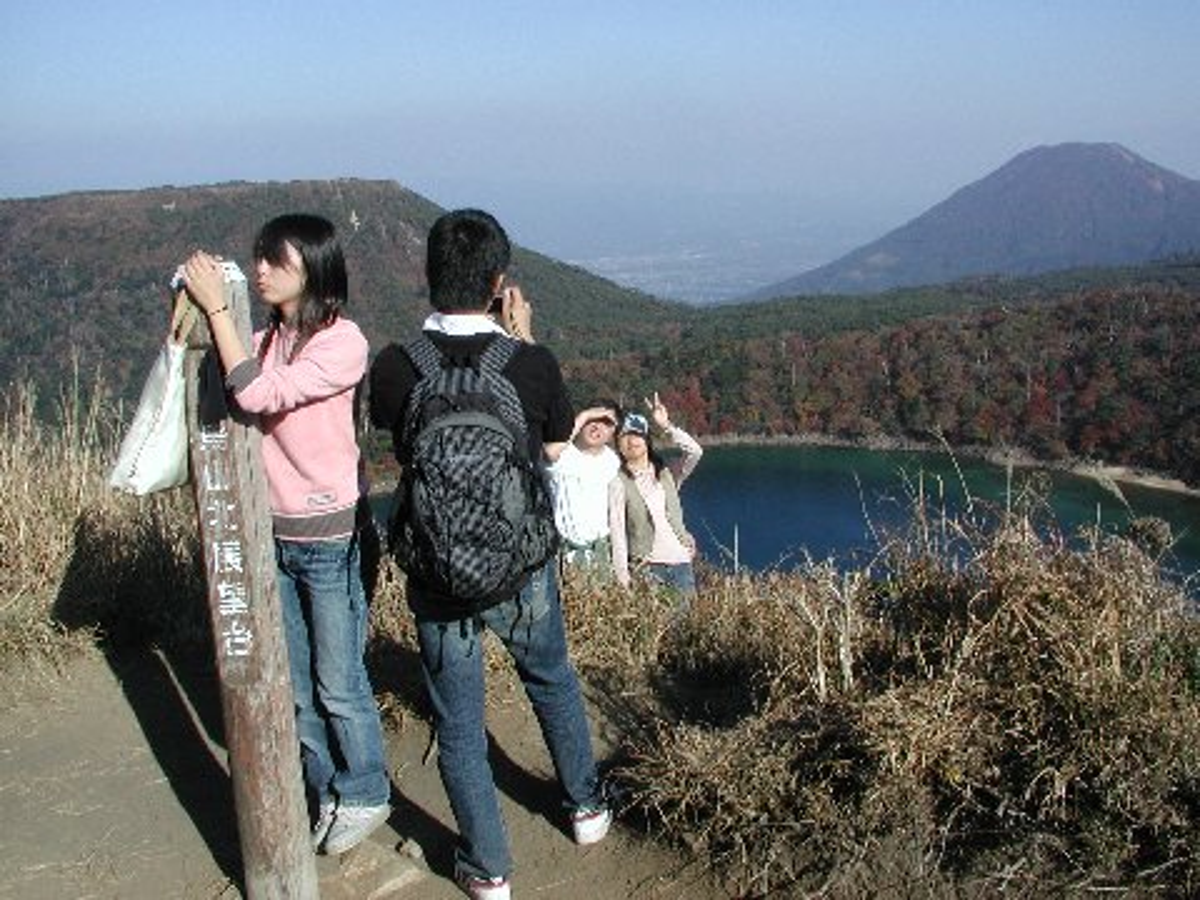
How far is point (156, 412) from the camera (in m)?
2.303
